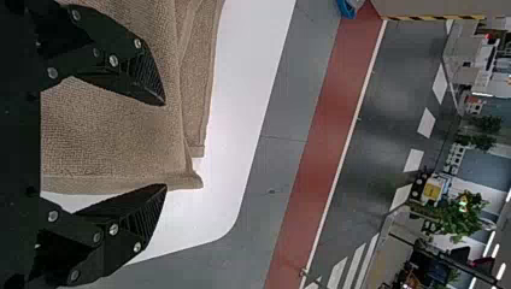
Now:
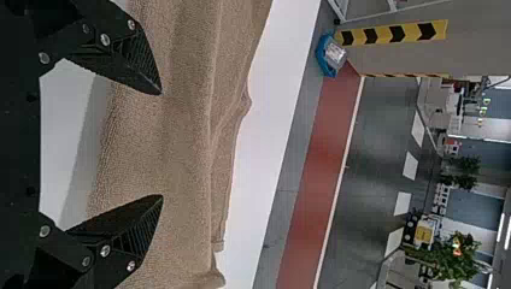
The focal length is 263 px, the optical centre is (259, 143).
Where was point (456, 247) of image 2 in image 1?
[462, 205]
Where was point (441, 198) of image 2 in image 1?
[455, 157]
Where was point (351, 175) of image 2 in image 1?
[362, 128]
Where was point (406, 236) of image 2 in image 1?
[414, 193]
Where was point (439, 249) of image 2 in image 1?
[445, 206]
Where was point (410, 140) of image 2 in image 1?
[430, 96]
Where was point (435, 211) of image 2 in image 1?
[447, 170]
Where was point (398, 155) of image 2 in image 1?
[414, 112]
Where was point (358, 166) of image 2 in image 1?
[371, 120]
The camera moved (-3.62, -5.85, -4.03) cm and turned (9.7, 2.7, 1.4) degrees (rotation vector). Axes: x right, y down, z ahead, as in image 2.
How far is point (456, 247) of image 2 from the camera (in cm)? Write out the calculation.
Match in image 1: (462, 205)
Lens distortion: small
With the camera's turn undone = (462, 205) rotated by (-9.7, -2.7, -1.4) degrees = (455, 246)
Disparity in x = 455 - 456 = -1 px, too small to triangulate
Depth by eye ≈ 743.4 cm
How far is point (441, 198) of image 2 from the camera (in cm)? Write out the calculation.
Match in image 1: (455, 157)
Lens distortion: small
With the camera's turn undone = (455, 157) rotated by (-9.7, -2.7, -1.4) degrees = (441, 197)
Disparity in y = 197 - 198 = -1 px, too small to triangulate
Depth by eye ≈ 1285.2 cm
